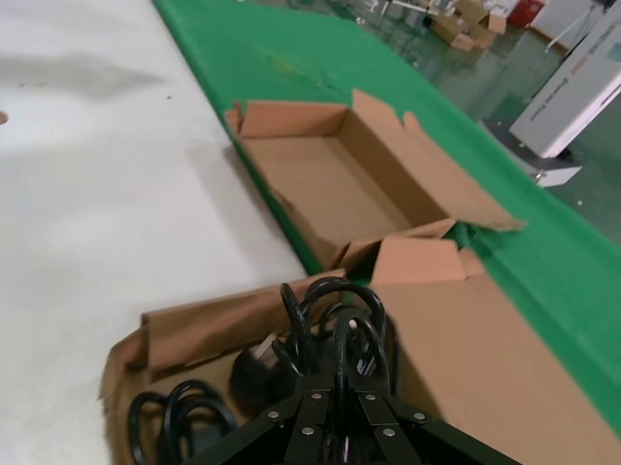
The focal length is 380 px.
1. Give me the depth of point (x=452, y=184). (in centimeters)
62.3 centimeters
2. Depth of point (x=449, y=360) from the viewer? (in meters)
0.360 meters
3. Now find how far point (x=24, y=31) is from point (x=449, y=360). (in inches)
26.9 inches
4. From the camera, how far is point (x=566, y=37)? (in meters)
5.811 meters
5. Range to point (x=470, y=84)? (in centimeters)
379.3 centimeters
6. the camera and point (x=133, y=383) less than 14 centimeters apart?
no
